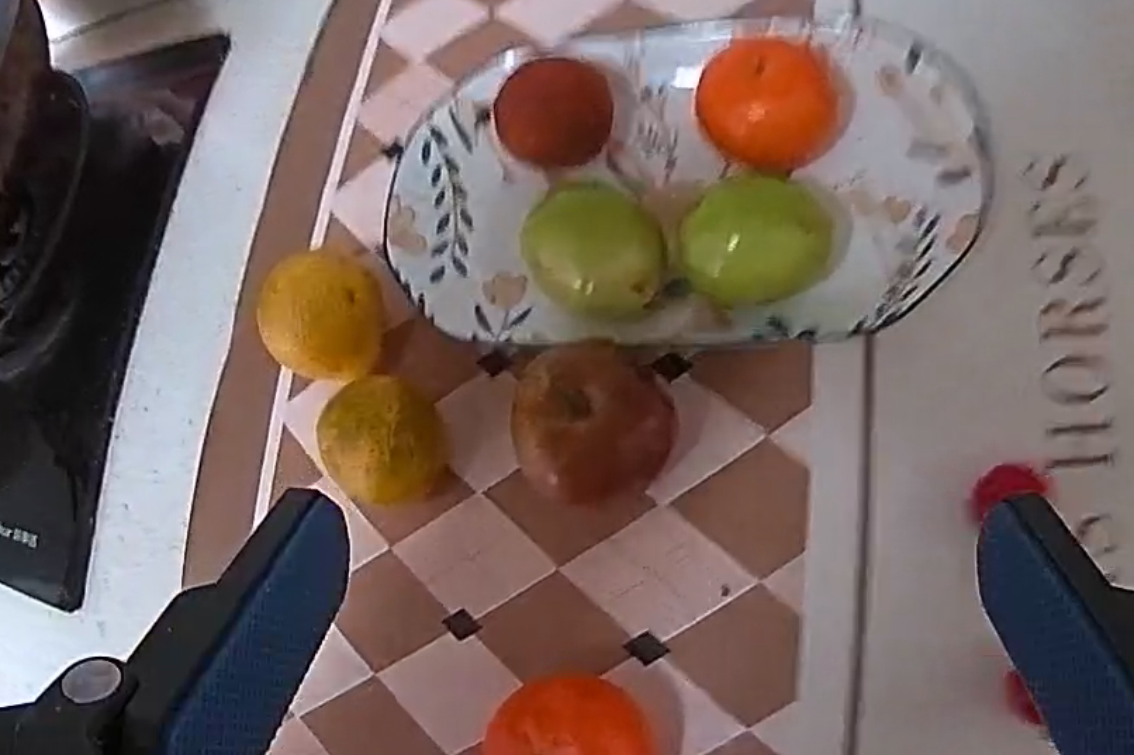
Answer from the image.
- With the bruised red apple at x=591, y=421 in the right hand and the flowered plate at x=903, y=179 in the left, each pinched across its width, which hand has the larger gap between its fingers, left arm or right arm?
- left arm
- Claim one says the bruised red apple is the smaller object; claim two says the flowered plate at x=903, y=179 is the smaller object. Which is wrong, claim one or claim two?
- claim two
